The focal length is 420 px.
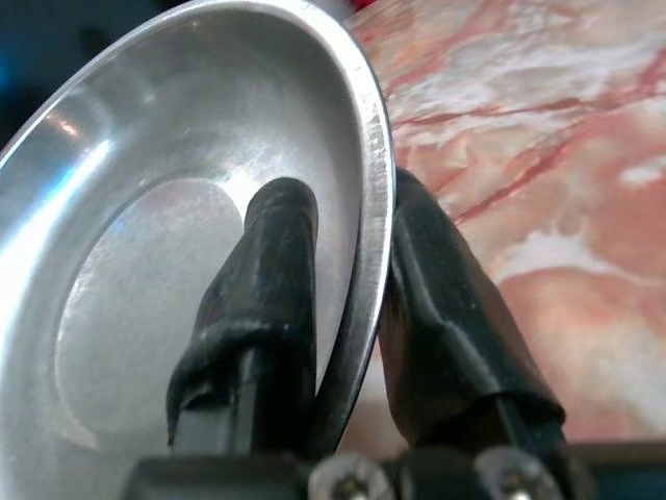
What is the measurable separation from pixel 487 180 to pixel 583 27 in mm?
189

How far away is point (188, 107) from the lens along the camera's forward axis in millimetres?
159

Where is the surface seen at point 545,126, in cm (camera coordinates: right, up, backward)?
(12.5, 6.9, -24.5)

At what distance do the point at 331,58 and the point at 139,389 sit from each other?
0.353 ft

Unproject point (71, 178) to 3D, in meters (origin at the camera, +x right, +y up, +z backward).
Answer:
(-0.113, 0.028, -0.181)

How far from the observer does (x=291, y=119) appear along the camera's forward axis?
0.430ft

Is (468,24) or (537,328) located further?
(468,24)

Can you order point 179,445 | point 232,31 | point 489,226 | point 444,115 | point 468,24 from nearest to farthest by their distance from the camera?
point 179,445 < point 232,31 < point 489,226 < point 444,115 < point 468,24

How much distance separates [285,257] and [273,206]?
17 mm

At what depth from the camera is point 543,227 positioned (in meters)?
0.19

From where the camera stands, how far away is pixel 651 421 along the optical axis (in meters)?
0.11

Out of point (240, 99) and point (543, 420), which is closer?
point (543, 420)

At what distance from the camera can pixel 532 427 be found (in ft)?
0.21

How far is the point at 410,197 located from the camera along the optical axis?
74mm

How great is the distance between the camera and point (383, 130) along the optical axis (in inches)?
3.10

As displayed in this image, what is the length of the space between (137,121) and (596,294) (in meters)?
0.19

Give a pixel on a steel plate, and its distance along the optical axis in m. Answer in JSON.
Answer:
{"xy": [156, 199], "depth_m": 0.162}

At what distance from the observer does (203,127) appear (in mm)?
156
